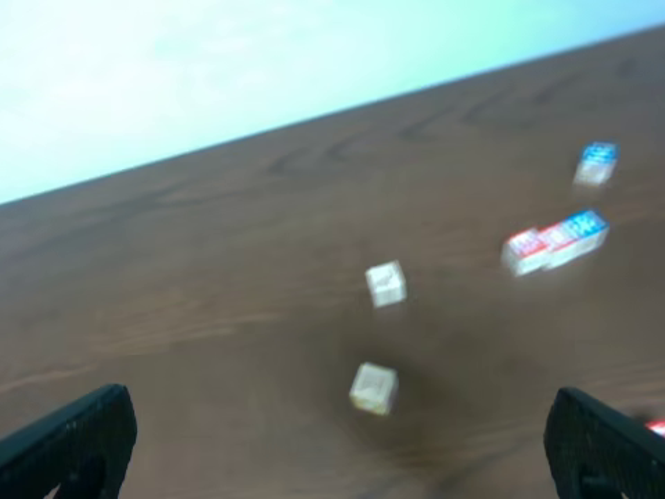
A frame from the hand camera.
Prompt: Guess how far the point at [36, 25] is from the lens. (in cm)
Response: That's 59.1 cm.

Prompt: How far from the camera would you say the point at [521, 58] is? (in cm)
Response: Roughly 71.2 cm from the viewpoint.

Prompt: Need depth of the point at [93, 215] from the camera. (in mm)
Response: That's 656 mm.

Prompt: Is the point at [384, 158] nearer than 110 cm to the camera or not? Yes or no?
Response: Yes.

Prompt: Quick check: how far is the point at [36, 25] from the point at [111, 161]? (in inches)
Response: That's roughly 8.1 in.

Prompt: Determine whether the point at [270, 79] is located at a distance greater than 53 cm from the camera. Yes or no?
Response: Yes.

